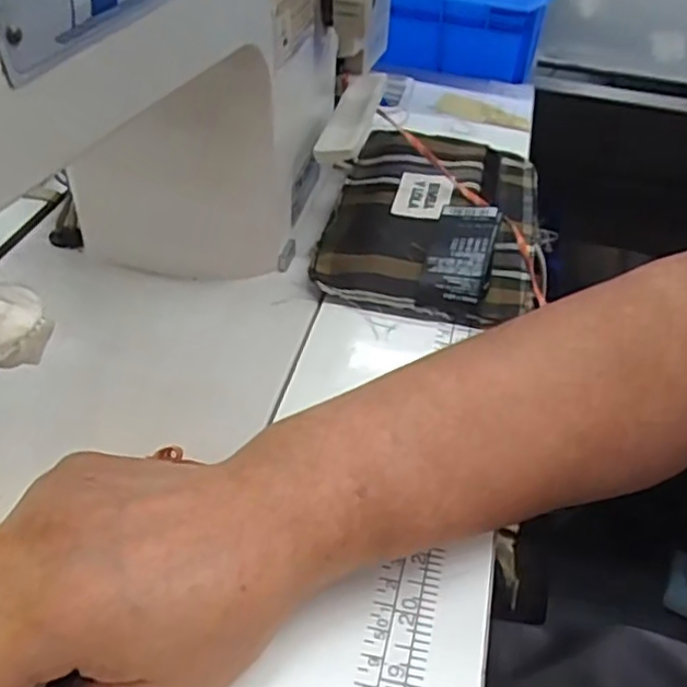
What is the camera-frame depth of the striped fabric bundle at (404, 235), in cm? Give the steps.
Opposite edges: (315, 244), (538, 243)
Actual span across the view ≈ 14.3 cm
Apparent span = √((538 - 315)² + (244 - 243)²) = 223 px
Focal length ≈ 710 px
Depth = focal length · actual span / apparent span = 710 · 14.3 / 223 = 45.5 cm
